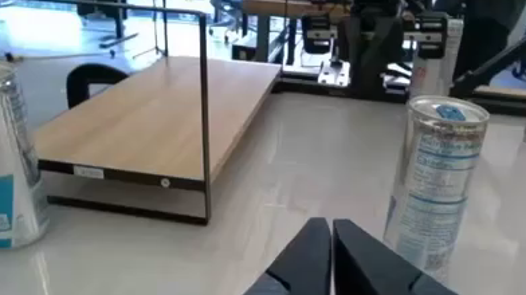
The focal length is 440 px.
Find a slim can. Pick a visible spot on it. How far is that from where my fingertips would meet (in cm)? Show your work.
Where the fingertips would meet: pixel (330, 238), depth ≈ 11.0 cm
Slim can: pixel (448, 122), depth ≈ 27.4 cm
Ahead = object depth - fingertip depth = 27.4 - 11.0 = 16.4 cm
Right of the fingertips ≈ 9.0 cm
Down from the fingertips ≈ -4.4 cm
Distance = √(ahead² + right² + down²) = √(16.4² + 9.0² + (-4.4)²) = 19.2 cm
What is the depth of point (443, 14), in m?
0.525
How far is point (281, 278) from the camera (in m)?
0.073
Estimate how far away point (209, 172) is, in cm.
36.2
